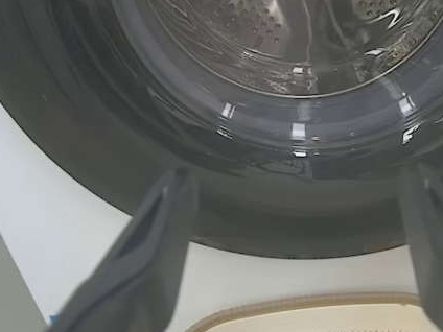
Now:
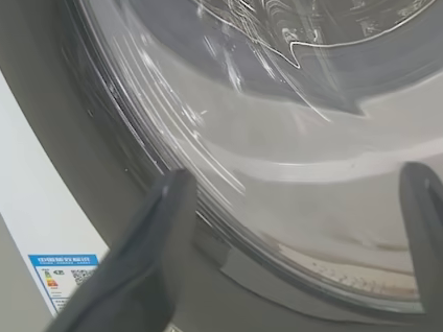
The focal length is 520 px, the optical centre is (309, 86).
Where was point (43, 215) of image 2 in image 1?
[63, 276]
